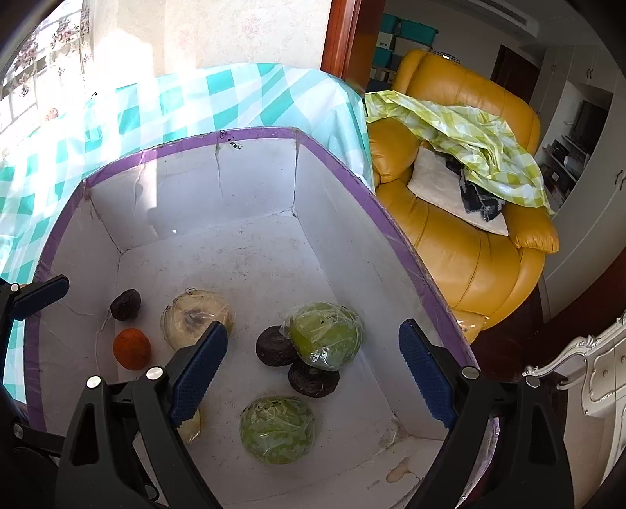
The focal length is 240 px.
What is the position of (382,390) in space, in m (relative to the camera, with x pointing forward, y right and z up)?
(0.186, 0.061, -0.116)

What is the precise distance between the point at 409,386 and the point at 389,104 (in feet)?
3.152

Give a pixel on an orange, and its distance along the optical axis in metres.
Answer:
(132,348), 0.148 metres

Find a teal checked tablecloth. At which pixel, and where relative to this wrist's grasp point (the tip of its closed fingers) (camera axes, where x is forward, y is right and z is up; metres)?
(164, 101), offset (0.231, -0.322, 0.375)

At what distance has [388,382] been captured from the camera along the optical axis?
0.176 meters

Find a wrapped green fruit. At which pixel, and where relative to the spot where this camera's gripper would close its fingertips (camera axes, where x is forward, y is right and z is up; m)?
[325, 334], offset (0.038, 0.007, -0.017)

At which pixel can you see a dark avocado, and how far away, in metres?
[125,304], 0.175 metres

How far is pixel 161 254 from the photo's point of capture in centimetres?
24.3

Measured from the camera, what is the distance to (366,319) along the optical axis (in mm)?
194

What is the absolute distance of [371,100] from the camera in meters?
0.731

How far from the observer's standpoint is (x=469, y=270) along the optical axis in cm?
66.3

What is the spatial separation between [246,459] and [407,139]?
3.358 ft

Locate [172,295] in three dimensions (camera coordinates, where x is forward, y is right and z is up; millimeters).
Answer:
(216, -147, -37)

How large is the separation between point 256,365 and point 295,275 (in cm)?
10.2

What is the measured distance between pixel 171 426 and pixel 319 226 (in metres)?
0.221

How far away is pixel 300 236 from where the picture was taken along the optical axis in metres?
0.284

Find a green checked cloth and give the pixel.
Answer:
(462, 133)

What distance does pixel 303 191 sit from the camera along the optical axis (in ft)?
0.853

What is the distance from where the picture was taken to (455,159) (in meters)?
0.822

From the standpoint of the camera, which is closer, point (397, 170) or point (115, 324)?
point (115, 324)

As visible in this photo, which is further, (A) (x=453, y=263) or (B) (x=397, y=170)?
(B) (x=397, y=170)

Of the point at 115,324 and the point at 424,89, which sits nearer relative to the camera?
the point at 115,324

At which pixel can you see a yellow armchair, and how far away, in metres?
[462,235], 0.682 metres
